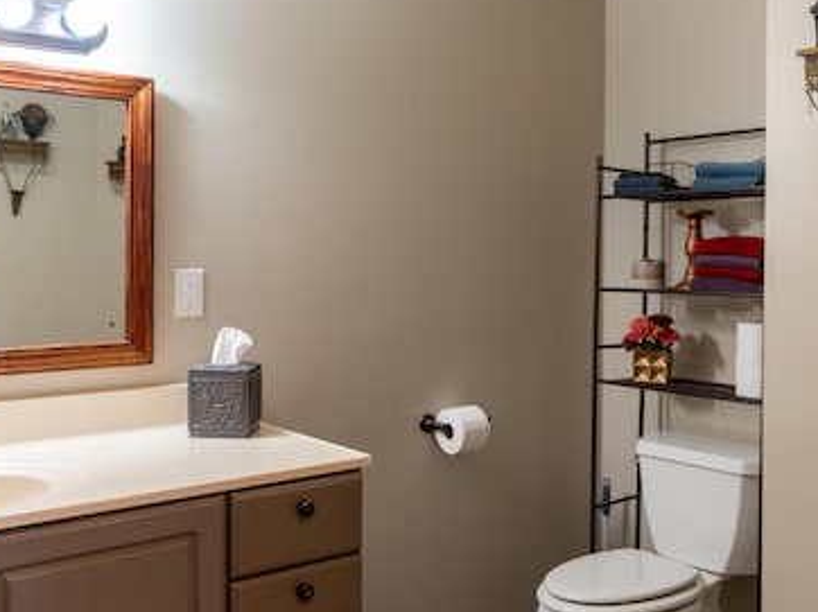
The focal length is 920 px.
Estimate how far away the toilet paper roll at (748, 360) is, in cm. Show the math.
Endpoints: (749, 322), (748, 398)
Actual span ~ 21.7 cm
Span in the image = sqrt((749 - 748)**2 + (398 - 322)**2) = 76 px
Distance = focal length * actual span / span in the image = 920 * 21.7 / 76 = 262.7 cm
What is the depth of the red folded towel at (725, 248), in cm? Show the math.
Endpoints: (696, 243), (763, 248)
Actual span ~ 19.8 cm
Span in the image = sqrt((763 - 696)**2 + (248 - 243)**2) = 67 px
Distance = focal length * actual span / span in the image = 920 * 19.8 / 67 = 271.9 cm
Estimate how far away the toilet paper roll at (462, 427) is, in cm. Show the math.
Endpoints: (434, 433), (490, 432)
Actual span ~ 17.1 cm
Span in the image = sqrt((490 - 434)**2 + (433 - 432)**2) = 56 px
Distance = focal length * actual span / span in the image = 920 * 17.1 / 56 = 280.9 cm
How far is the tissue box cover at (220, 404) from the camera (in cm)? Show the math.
Endpoints: (225, 364), (225, 438)
Actual span ~ 17.2 cm
Span in the image = 438 - 364 = 74 px
Distance = focal length * actual span / span in the image = 920 * 17.2 / 74 = 213.8 cm
